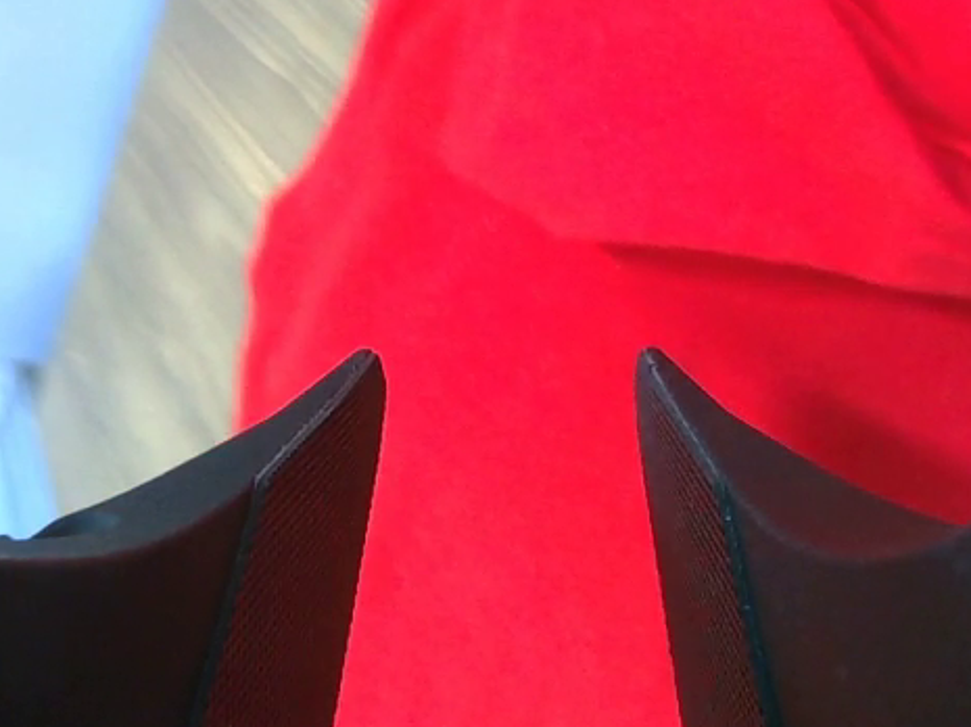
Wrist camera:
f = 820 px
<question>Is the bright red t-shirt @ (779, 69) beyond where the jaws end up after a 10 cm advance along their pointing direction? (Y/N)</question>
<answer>N.</answer>
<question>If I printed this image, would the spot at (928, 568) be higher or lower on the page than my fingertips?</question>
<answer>In the image, the spot at (928, 568) appears lower than the fingertips.</answer>
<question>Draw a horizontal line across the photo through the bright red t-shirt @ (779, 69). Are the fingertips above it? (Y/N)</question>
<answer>N.</answer>
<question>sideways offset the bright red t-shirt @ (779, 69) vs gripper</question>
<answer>About 0.055 m right, I think.</answer>
